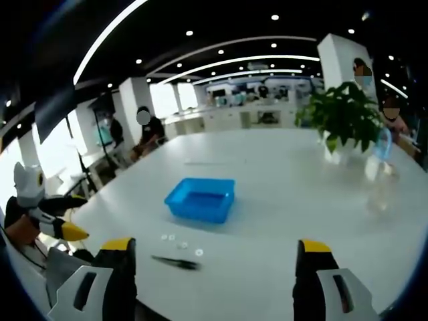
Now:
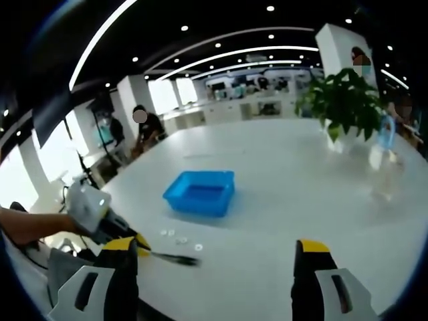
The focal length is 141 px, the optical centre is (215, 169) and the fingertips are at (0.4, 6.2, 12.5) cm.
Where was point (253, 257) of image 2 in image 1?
[252, 262]
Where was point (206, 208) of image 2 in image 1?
[207, 214]
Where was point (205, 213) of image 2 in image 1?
[206, 220]
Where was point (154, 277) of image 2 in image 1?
[154, 280]
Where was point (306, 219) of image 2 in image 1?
[304, 226]
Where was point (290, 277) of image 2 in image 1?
[292, 278]
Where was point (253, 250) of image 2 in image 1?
[253, 255]
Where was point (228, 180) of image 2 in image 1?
[228, 188]
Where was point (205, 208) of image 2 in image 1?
[206, 215]
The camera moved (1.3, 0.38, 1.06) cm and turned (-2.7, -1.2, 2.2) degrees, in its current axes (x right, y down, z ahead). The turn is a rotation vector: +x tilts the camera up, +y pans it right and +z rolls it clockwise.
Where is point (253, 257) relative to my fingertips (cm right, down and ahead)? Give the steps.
Same point in image 1: (252, 262)
Lens distortion: too large to triangulate
Depth by eye ≈ 21.3 cm
Right of the camera ≈ 6.8 cm
Down from the camera ≈ 16.1 cm
From the fingertips = (right, down, depth) - fingertips = (6.8, 16.1, 21.3) - (0.4, 6.2, 12.5) = (6.4, 9.9, 8.8) cm
Would closing now pinch that exact spot? no
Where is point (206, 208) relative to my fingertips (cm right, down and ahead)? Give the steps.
Same point in image 1: (207, 214)
Lens distortion: small
Corrected for the turn = (207, 214) rotated by (2.7, 1.2, -2.2) degrees = (212, 207)
Shift in x = 212 - 206 = 6 px, too small to triangulate
Depth by eye ≈ 31.7 cm
Right of the camera ≈ -2.1 cm
Down from the camera ≈ 9.0 cm
From the fingertips = (right, down, depth) - fingertips = (-2.1, 9.0, 31.7) - (0.4, 6.2, 12.5) = (-2.5, 2.8, 19.2) cm
Would closing now pinch that exact spot? no
